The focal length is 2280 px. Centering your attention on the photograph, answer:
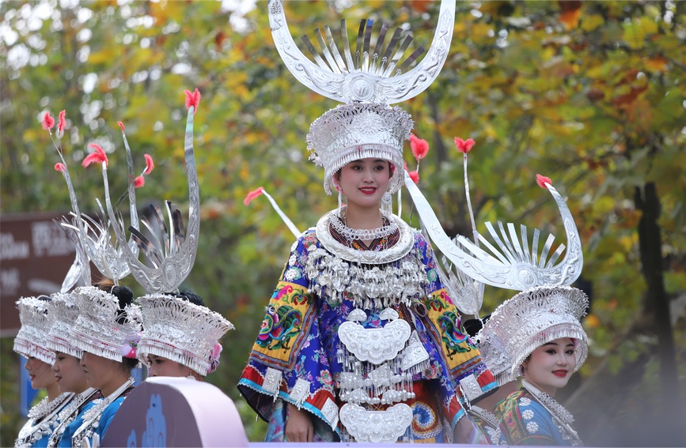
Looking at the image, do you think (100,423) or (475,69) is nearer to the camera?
(100,423)

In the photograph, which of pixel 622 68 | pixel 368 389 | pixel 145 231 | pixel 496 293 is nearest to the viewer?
pixel 368 389

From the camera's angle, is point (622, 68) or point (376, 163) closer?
point (376, 163)

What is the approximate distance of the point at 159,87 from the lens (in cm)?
2484

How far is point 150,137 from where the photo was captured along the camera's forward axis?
23422mm

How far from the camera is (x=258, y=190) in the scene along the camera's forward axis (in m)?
12.1

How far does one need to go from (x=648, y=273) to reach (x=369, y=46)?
6929 mm

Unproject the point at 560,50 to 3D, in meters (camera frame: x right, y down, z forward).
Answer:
(1.84, -1.47, 19.33)

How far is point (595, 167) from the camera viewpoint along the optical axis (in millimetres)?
18281

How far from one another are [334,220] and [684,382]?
7.46 m

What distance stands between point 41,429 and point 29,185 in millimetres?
16230

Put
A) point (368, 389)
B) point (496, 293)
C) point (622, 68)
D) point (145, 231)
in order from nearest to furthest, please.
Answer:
point (368, 389) → point (145, 231) → point (622, 68) → point (496, 293)

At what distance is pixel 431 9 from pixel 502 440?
8.73 meters

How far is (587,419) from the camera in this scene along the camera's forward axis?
17375 millimetres

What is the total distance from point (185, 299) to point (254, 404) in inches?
29.7

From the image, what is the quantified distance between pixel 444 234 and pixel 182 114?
1446 centimetres

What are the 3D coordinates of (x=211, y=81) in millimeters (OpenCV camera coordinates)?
(-1361, -1476, 23672)

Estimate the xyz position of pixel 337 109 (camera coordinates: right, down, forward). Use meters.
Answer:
(-0.03, -0.53, 10.63)

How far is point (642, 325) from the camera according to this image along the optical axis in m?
19.1

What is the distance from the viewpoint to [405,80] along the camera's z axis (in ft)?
36.0

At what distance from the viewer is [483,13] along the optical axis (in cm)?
1759

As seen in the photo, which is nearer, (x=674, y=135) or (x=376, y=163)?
(x=376, y=163)

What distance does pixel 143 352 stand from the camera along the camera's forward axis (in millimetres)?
10836
